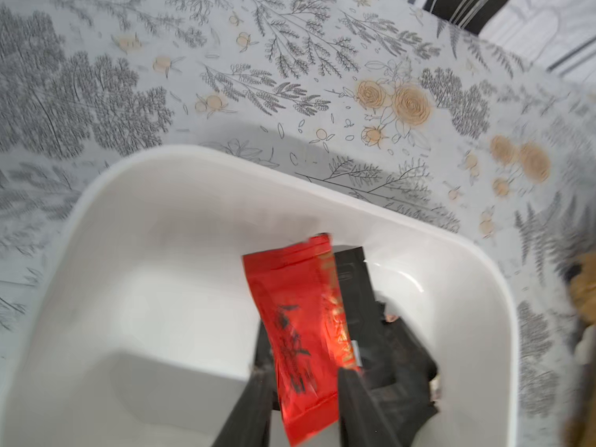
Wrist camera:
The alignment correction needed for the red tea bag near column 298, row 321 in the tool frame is 1 mm left and 27 mm down.
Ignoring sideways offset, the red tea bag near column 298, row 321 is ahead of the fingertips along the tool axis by 56 mm.
